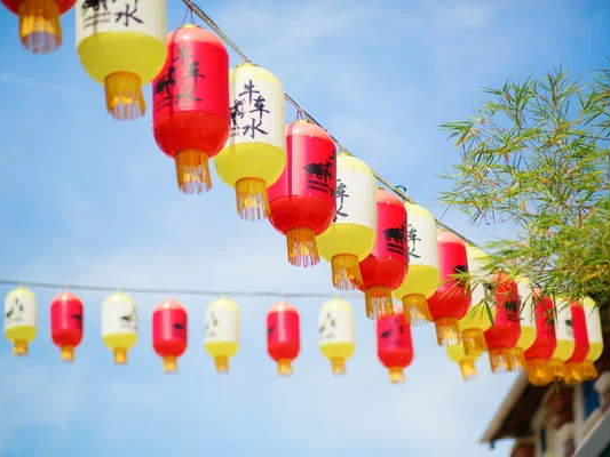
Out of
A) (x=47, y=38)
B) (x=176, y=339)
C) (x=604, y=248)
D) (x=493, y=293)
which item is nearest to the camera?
(x=47, y=38)

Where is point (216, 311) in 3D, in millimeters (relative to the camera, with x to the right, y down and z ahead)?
(-1004, 945, 11601)

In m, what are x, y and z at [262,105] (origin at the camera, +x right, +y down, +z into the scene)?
(-0.23, -0.67, 5.53)

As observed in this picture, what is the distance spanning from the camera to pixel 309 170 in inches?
234

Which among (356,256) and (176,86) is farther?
(356,256)

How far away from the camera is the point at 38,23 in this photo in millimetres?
4355

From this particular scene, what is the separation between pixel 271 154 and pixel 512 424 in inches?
424

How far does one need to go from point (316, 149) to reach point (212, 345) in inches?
228

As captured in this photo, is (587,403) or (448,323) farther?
(587,403)

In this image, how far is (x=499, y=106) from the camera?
260 inches

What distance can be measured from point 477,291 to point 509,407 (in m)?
5.78

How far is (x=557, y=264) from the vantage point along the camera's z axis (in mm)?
6122

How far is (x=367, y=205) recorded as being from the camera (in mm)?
6430

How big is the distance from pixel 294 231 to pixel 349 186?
0.70 m

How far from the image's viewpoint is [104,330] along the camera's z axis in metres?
11.6

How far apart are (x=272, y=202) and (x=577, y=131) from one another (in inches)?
77.7

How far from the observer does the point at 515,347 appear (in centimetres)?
891

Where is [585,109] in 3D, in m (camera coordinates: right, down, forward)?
(1.74, -0.74, 6.33)

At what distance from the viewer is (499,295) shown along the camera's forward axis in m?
8.23

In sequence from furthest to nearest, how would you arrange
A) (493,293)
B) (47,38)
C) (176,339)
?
(176,339) → (493,293) → (47,38)

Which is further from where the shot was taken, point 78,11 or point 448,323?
point 448,323

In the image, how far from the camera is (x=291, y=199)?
5840 mm

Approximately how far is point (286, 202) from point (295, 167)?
8.8 inches
